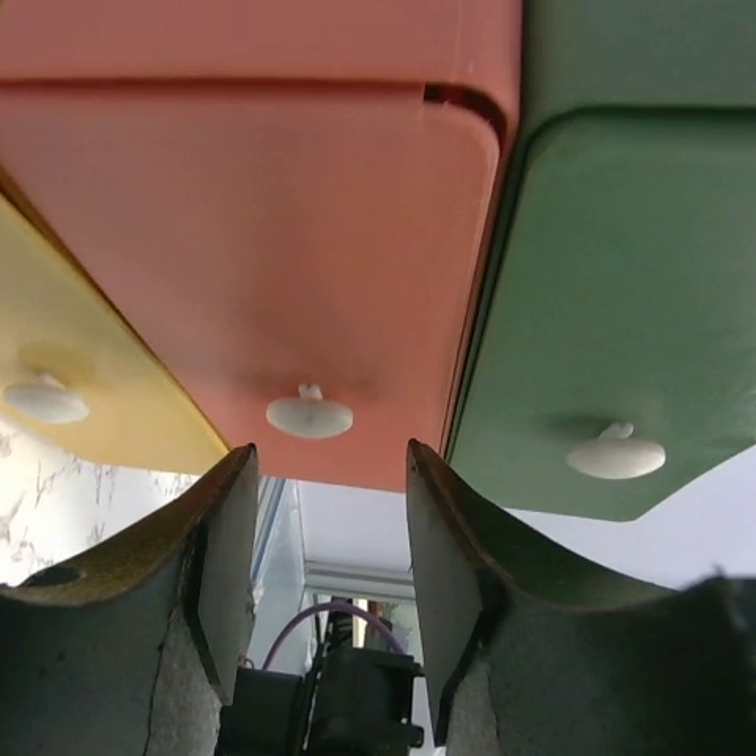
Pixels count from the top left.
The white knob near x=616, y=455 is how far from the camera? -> Roughly 0.136 m from the viewpoint.
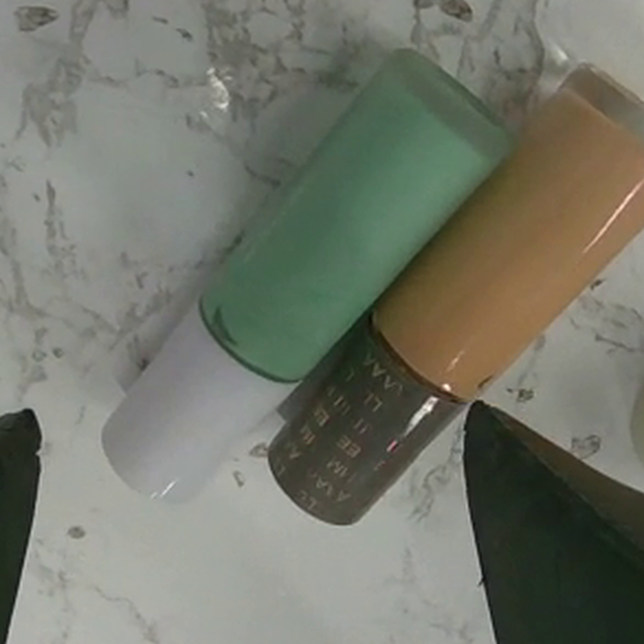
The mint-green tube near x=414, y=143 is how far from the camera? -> Roughly 0.168 m from the viewpoint.
